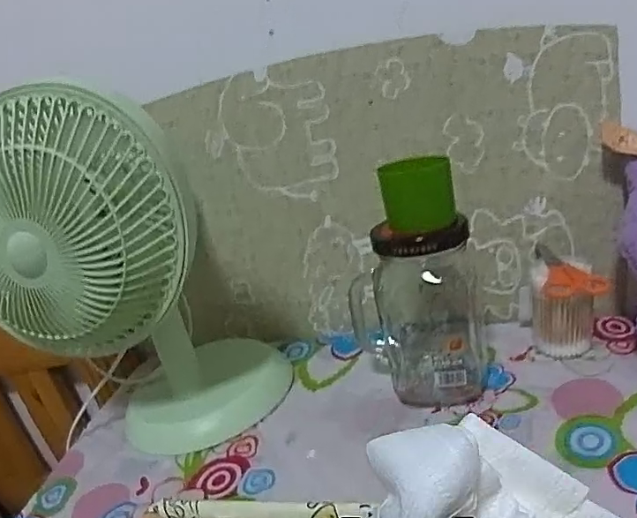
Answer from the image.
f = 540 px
How far does the camera sit from the surface at 464,341? (Unit: inches)
~15 inches
The surface at 432,303: more than 8 inches from the lens or not? (Y/N)
Y
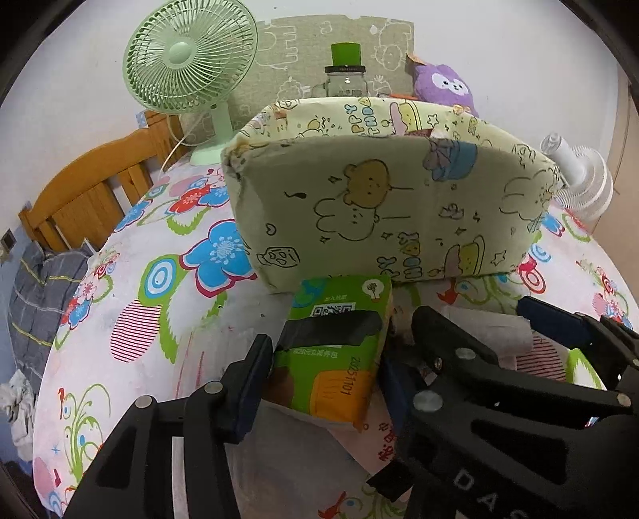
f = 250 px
How far does the camera sit from the surface at 323,460? (Unit: inches)
~4 inches
The surface at 429,168: more than 6.4 inches from the lens or not? (Y/N)
N
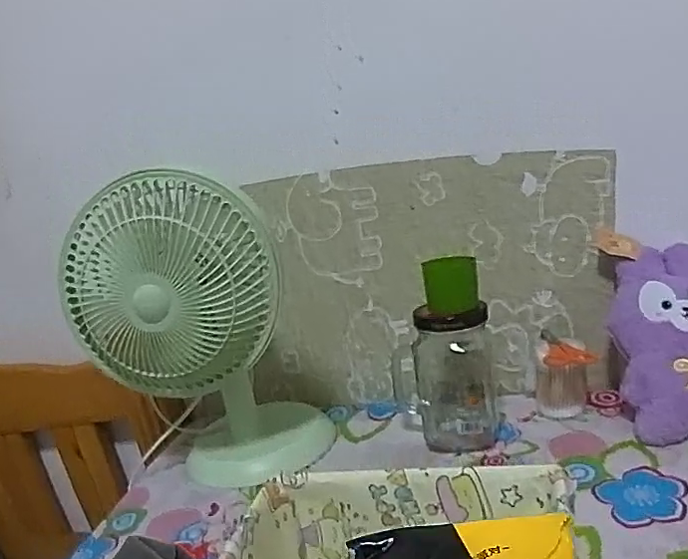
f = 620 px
How far does the camera sit from the surface at 111,554? (Unit: inches)
~20 inches
The surface at 492,104: more than 30 inches from the lens or not? (Y/N)
N
